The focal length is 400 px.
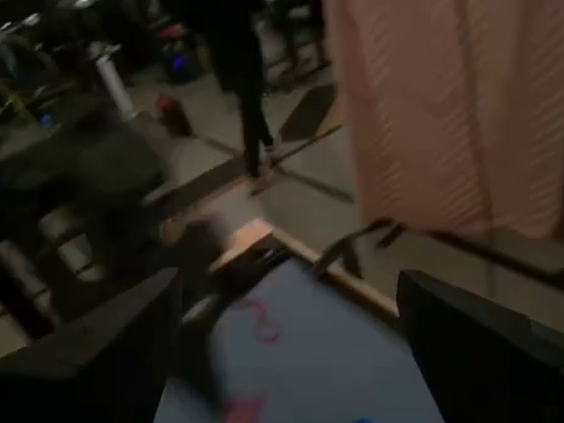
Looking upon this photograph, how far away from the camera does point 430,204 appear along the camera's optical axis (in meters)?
2.031

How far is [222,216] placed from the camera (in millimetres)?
2761

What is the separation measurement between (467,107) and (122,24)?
16.819ft

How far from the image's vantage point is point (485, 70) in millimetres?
1548

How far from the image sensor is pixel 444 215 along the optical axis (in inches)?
79.80

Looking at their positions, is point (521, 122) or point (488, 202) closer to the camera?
point (521, 122)

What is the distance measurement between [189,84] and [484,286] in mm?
5098

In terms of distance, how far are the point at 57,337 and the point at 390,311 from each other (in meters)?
0.598

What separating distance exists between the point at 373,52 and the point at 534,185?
869 mm

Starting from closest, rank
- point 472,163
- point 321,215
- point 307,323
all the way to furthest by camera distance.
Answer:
point 307,323 → point 472,163 → point 321,215

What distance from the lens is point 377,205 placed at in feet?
7.240

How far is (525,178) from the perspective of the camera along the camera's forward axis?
1739mm

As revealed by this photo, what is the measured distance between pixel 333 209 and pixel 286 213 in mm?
300

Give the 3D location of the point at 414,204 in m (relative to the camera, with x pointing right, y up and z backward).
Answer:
(0.661, 0.036, -2.077)

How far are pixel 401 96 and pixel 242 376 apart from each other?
147.1cm

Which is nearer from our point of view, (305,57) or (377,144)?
(377,144)

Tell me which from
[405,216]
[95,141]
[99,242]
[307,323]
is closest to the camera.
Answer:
[95,141]

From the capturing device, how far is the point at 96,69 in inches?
208.45

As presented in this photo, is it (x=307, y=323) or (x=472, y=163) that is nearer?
(x=307, y=323)

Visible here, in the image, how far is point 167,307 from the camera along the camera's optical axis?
91mm

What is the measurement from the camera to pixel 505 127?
1.646 metres

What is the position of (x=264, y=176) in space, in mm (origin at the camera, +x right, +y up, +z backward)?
(-137, 264, -3112)

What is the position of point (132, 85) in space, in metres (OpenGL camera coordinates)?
(-2.258, 1.900, -5.972)
